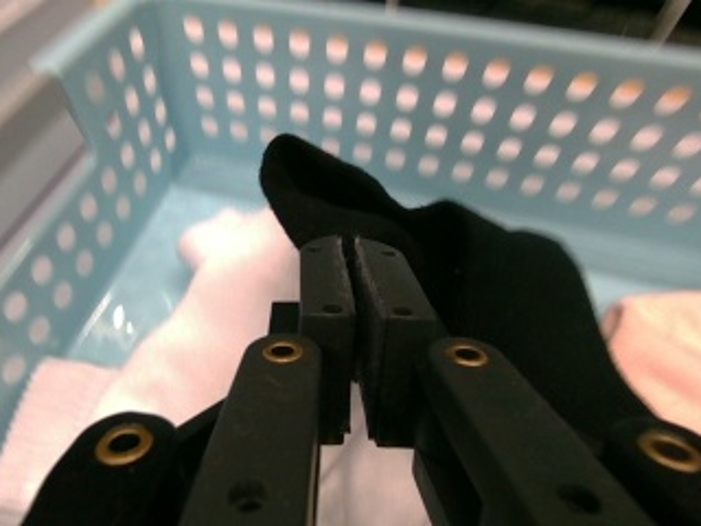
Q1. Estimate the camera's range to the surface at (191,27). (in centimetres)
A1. 18.7 cm

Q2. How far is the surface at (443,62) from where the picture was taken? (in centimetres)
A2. 18.0 cm

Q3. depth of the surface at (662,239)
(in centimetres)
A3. 21.8 cm

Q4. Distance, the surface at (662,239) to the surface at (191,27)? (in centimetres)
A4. 21.9 cm

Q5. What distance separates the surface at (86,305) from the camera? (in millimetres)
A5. 176 mm

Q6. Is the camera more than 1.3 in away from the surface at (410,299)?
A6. Yes

